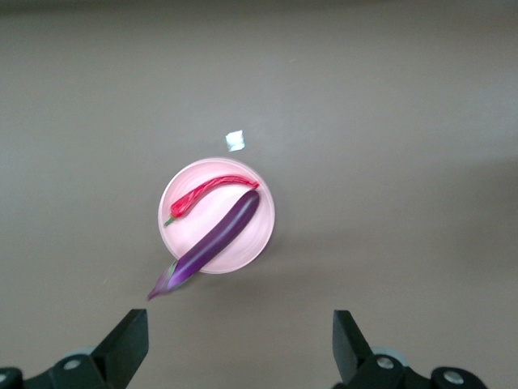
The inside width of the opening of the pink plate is 187 millimetres.
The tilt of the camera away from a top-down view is 2°.
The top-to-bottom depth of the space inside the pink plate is 19 millimetres.
